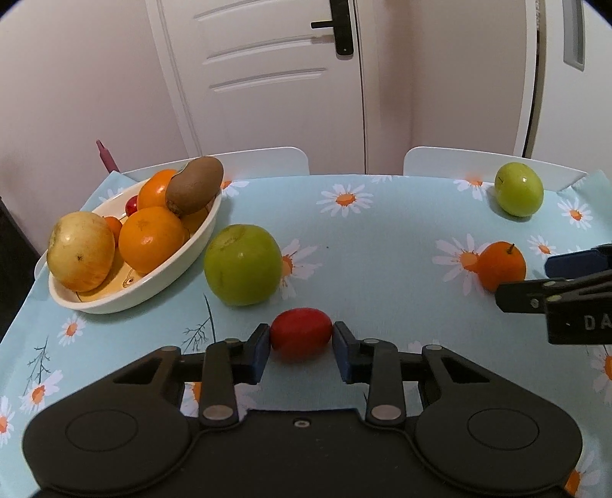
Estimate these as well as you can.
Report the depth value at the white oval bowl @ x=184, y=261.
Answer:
The camera is 20.1 cm from the white oval bowl @ x=184, y=261.
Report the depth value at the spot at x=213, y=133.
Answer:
The camera is 116.2 cm from the spot at x=213, y=133.
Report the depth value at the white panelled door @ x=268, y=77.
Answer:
The camera is 95.2 cm from the white panelled door @ x=268, y=77.
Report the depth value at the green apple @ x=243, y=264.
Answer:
The camera is 16.6 cm from the green apple @ x=243, y=264.
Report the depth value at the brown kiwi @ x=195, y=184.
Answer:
The camera is 21.5 cm from the brown kiwi @ x=195, y=184.
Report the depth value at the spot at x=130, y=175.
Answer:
The camera is 33.3 cm from the spot at x=130, y=175.
